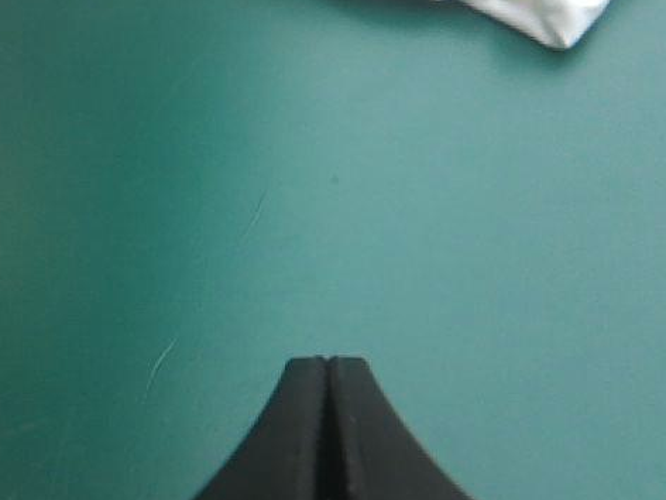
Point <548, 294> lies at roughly 0.304 m from the camera.
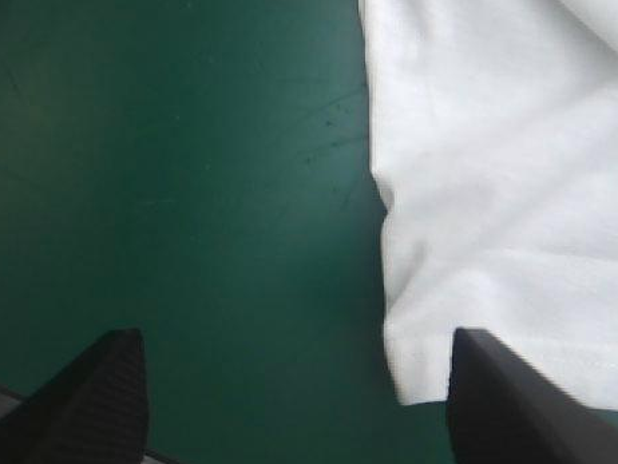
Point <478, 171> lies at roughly 0.239 m from the camera.
